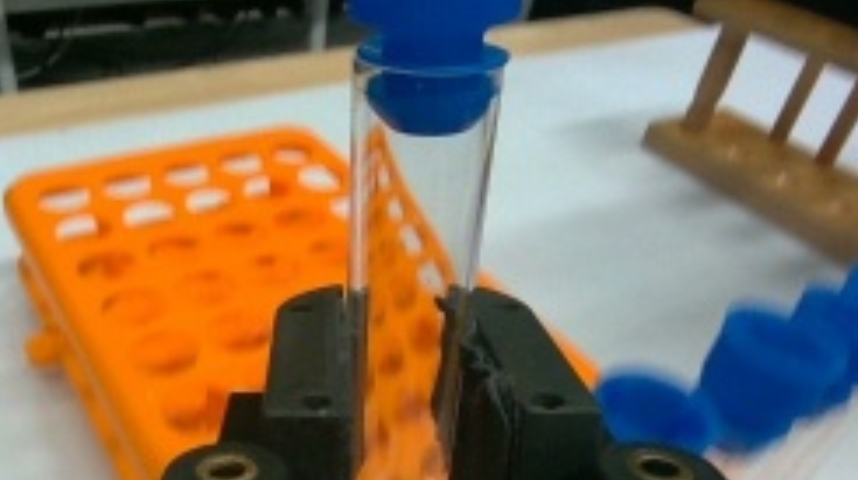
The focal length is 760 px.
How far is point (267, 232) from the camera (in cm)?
25.5
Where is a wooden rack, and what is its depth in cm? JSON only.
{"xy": [828, 204], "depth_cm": 37.6}
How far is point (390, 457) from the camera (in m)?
0.085
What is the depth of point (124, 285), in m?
0.225
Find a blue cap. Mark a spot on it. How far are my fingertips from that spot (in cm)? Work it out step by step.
Where the fingertips would meet: pixel (390, 378), depth ≈ 11.4 cm
Blue cap: pixel (775, 359), depth ≈ 10.4 cm
Forward = object depth − fingertip depth = 10.4 − 11.4 = -1.0 cm
Right of the fingertips ≈ 5.2 cm
Down from the fingertips ≈ -0.3 cm
Total distance = √(forward² + right² + down²) = √((-1.0)² + 5.2² + (-0.3)²) = 5.3 cm
